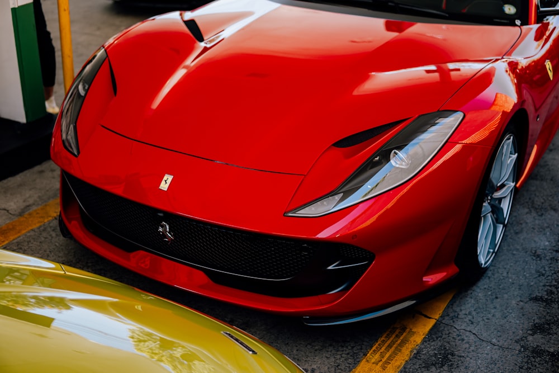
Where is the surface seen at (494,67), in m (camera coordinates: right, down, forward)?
(0.89, -0.49, 2.65)

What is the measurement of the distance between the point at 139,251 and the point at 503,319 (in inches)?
58.9

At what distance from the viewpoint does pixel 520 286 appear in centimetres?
285

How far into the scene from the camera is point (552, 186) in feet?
12.2

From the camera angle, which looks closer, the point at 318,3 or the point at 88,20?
the point at 318,3

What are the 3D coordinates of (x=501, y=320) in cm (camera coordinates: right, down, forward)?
(91, 55, 263)

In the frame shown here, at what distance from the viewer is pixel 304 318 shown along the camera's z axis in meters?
2.33

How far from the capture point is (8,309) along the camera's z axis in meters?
1.49

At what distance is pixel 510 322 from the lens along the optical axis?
2.62m

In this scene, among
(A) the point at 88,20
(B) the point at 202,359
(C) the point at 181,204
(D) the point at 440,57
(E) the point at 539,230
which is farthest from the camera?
(A) the point at 88,20

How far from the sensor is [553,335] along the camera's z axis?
255 cm

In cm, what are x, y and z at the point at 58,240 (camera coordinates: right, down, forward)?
(-107, 26, 312)

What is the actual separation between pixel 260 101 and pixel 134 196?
1.98ft

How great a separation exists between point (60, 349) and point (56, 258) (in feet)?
5.52

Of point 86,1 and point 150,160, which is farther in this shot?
point 86,1

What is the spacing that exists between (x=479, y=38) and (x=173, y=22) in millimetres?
1437

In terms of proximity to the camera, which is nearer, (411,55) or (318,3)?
(411,55)

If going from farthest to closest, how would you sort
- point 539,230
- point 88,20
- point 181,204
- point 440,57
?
1. point 88,20
2. point 539,230
3. point 440,57
4. point 181,204

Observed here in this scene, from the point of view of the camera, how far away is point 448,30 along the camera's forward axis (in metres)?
2.92

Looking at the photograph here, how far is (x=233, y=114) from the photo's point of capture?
2.45 m

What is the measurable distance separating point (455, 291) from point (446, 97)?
0.89m

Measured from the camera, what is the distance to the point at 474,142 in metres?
2.35

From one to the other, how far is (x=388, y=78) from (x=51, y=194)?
2.05 m
